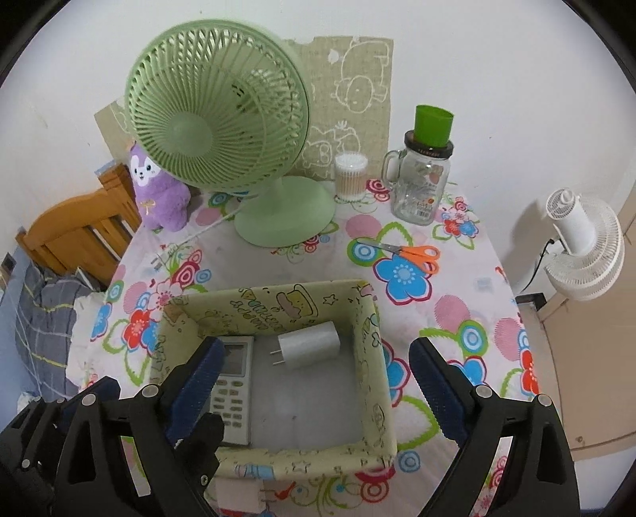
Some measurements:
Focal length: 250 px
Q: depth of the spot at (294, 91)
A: 16.3 cm.
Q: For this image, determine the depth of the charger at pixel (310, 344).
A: 22.2 cm.
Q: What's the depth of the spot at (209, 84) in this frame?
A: 13.9 cm.
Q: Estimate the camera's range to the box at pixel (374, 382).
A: 16.4 cm.
